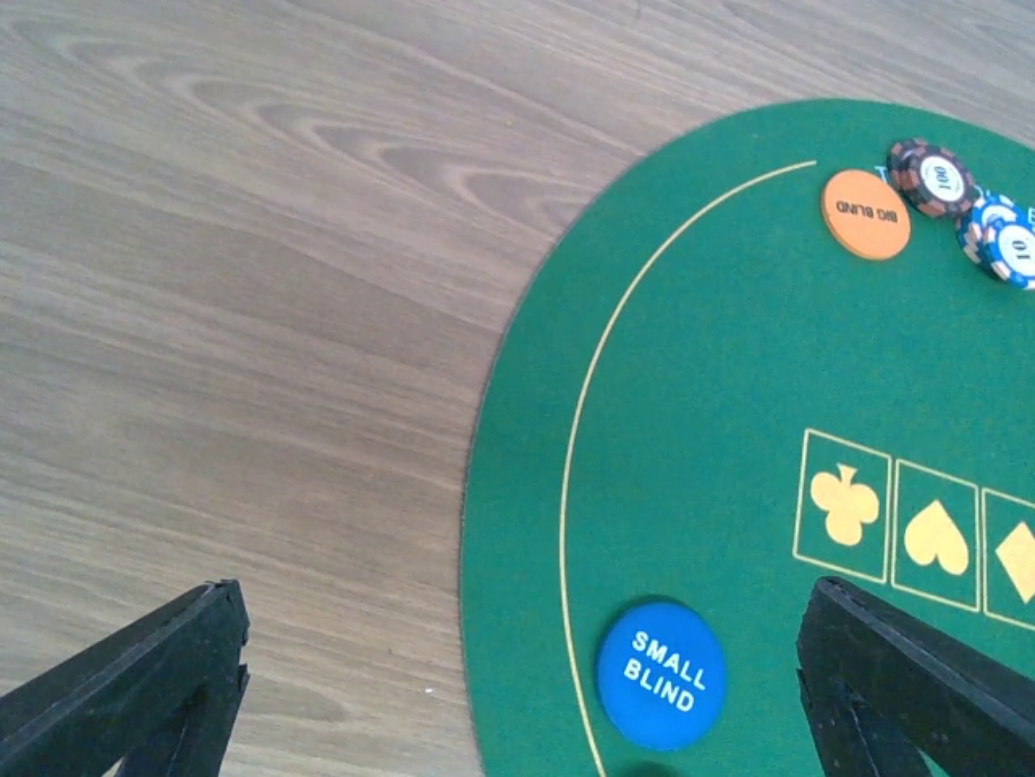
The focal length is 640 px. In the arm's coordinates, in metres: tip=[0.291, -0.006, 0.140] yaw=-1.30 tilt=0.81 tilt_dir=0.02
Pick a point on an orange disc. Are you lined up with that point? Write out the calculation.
Orange disc: pixel (864, 211)
Where the gripper would land if lowered vertically: (425, 619)
Error right in the image ≈ 0.208 m
Error up in the image ≈ 0.186 m
Image right, in the arm's axes = (cos(yaw), sin(yaw)) = (cos(-1.30), sin(-1.30)) = (0.267, -0.964)
Image up, in the arm's axes = (-sin(yaw), cos(yaw)) = (0.964, 0.267)
Move = error right × image right + error up × image up = 0.208 × (0.267, -0.964) + 0.186 × (0.964, 0.267) = (0.235, -0.151) m
Target = tip + move = (0.291, -0.006) + (0.235, -0.151) = (0.526, -0.157) m
Distance to move = √(0.235² + (-0.151)²) = 0.279 m
Lined up (within 0.02 m)? 0.279 ≥ 0.02, so no
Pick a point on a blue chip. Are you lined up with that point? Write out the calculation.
Blue chip: pixel (659, 659)
Where the gripper would land if lowered vertically: (425, 619)
Error right in the image ≈ 0.082 m
Error up in the image ≈ -0.015 m
Image right, in the arm's axes = (cos(yaw), sin(yaw)) = (cos(-1.30), sin(-1.30)) = (0.267, -0.964)
Image up, in the arm's axes = (-sin(yaw), cos(yaw)) = (0.964, 0.267)
Move = error right × image right + error up × image up = 0.082 × (0.267, -0.964) + (-0.015) × (0.964, 0.267) = (0.007, -0.083) m
Target = tip + move = (0.291, -0.006) + (0.007, -0.083) = (0.298, -0.089) m
Distance to move = √(0.007² + (-0.083)²) = 0.083 m
Lined up (within 0.02 m)? 0.083 ≥ 0.02, so no
